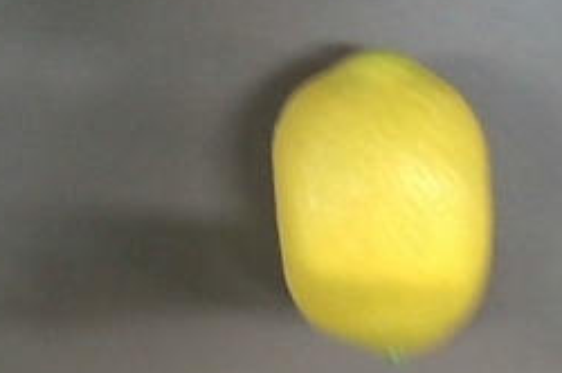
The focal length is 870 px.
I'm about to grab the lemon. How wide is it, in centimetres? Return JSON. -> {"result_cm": 5.4}
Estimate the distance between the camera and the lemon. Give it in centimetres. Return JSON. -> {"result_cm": 20.6}
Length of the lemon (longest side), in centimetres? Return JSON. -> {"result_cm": 8.1}
